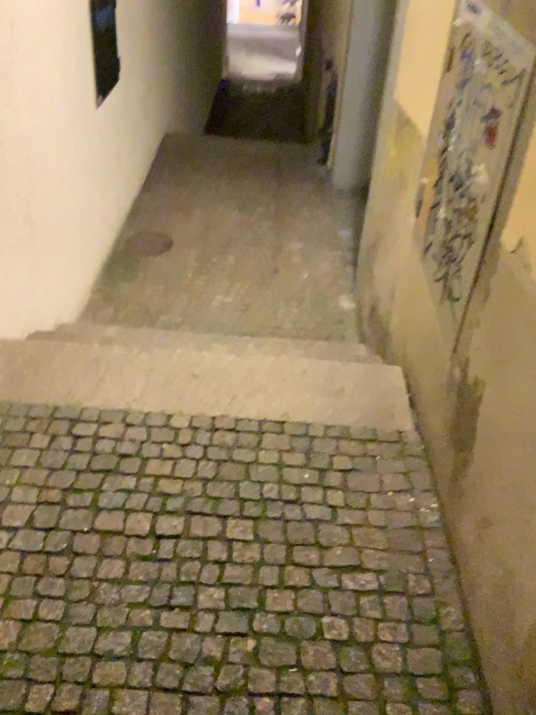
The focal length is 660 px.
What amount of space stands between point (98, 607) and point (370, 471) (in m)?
0.78

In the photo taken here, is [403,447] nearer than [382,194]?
Yes

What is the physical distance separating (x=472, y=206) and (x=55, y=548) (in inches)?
49.3

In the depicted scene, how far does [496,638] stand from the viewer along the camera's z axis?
4.16ft

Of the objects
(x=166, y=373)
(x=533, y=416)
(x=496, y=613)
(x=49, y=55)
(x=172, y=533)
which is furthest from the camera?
(x=49, y=55)

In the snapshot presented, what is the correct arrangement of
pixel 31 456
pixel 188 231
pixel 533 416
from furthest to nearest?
pixel 188 231 > pixel 31 456 > pixel 533 416

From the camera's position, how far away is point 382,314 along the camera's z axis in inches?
109

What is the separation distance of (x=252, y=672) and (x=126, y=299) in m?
2.44

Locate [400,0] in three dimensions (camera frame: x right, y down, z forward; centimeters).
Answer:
(56, -149, 272)

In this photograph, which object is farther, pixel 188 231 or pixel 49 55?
pixel 188 231

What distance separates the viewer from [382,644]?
137 centimetres

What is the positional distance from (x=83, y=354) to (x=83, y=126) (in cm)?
138

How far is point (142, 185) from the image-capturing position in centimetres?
466

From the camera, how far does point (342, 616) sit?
4.67ft

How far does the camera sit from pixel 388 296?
268 centimetres

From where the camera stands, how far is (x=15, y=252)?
7.79 feet

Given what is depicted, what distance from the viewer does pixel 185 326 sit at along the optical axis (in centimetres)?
324

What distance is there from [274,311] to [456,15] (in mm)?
1879

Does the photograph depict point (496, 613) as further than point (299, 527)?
No

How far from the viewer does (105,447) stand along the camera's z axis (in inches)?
72.4

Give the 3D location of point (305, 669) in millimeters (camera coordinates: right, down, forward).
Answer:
(74, 619, 1318)

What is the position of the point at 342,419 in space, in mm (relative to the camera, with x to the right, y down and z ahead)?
(225, 187, 1993)

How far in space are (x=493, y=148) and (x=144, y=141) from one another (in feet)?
12.1
